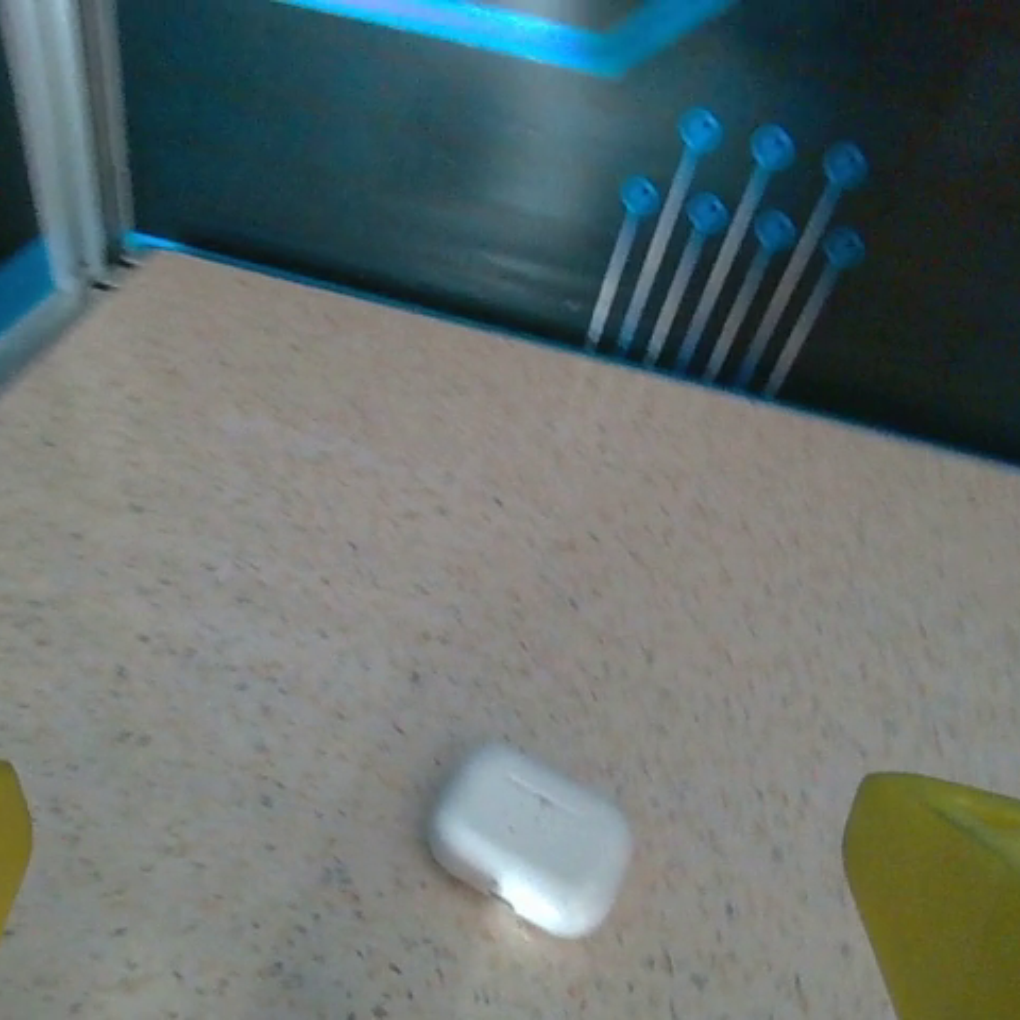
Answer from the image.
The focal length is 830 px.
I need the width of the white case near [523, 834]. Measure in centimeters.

4.1 centimeters

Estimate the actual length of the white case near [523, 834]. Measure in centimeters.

5.9 centimeters

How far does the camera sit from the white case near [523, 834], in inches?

9.7 inches

